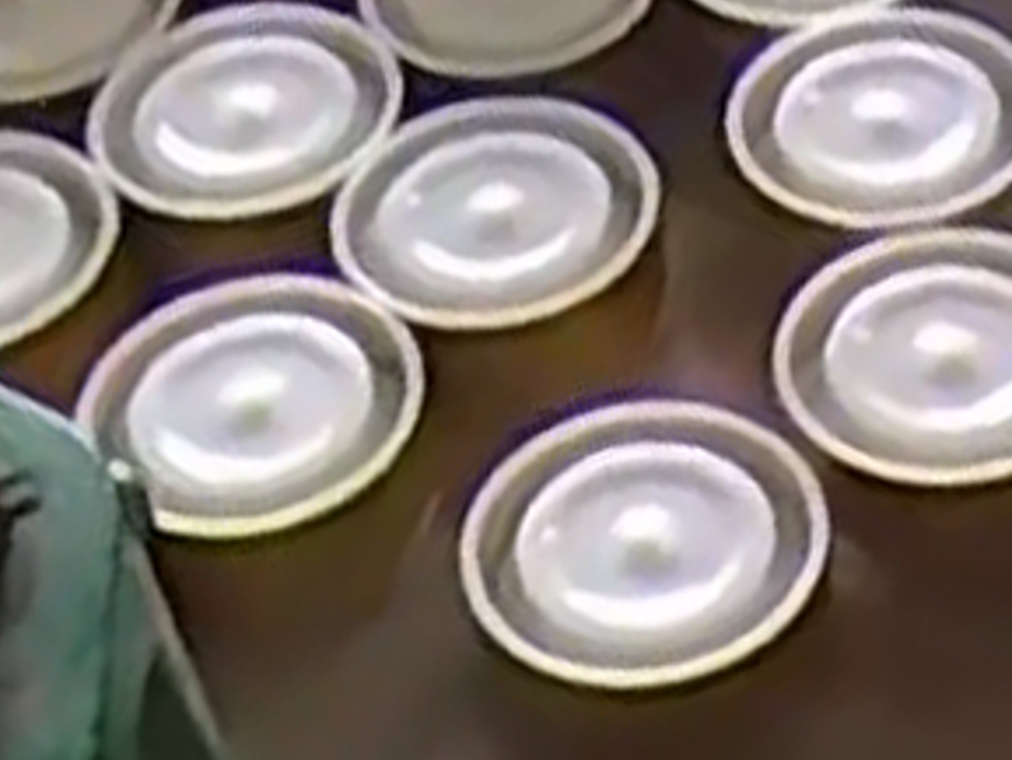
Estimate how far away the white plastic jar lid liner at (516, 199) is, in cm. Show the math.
Edges: (330, 212), (661, 212)
Physical size ≈ 6.9 cm
Size in the image = 661 − 330 = 331 px
Focal length ≈ 2780 px
Depth = focal length × physical size ÷ size in the image = 2780 × 6.9 ÷ 331 = 58.0 cm
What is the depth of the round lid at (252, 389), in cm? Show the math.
Edges: (77, 401), (424, 401)
Physical size ≈ 6.8 cm
Size in the image = 424 − 77 = 347 px
Depth = focal length × physical size ÷ size in the image = 2780 × 6.8 ÷ 347 = 54.5 cm
